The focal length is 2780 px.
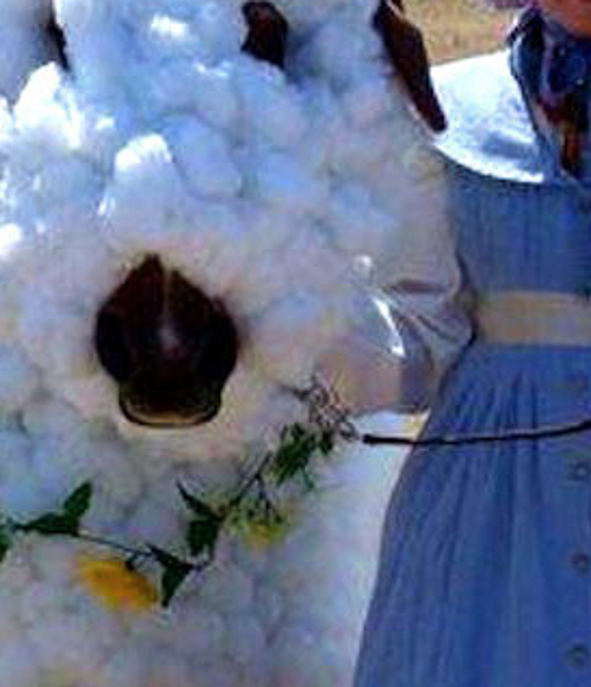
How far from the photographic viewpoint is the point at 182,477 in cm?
364

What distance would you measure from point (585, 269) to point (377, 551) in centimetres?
87

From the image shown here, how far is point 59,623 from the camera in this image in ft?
12.1

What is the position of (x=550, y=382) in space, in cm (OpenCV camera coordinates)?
(30, 5, 327)

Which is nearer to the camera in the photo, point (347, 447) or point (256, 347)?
point (256, 347)

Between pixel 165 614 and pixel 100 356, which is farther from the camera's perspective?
pixel 165 614

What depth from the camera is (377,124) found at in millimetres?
3295

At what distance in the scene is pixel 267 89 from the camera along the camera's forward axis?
3166 millimetres

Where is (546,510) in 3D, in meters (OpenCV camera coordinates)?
(0.29, 0.19, 3.23)

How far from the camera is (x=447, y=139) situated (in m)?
3.33

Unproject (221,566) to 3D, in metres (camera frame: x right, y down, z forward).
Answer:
(-0.10, 0.30, 3.77)

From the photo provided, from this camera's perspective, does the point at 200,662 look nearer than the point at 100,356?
No

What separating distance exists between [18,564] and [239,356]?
675 millimetres

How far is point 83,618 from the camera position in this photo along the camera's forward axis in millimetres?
3697

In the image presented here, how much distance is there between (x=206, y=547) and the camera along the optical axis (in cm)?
365

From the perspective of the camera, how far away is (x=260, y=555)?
3.79 m

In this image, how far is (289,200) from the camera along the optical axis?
3.14 meters

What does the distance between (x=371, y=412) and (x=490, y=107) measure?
414mm

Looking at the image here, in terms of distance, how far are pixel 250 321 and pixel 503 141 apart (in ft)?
1.28

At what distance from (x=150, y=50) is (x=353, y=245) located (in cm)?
33

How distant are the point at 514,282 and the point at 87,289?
0.52m
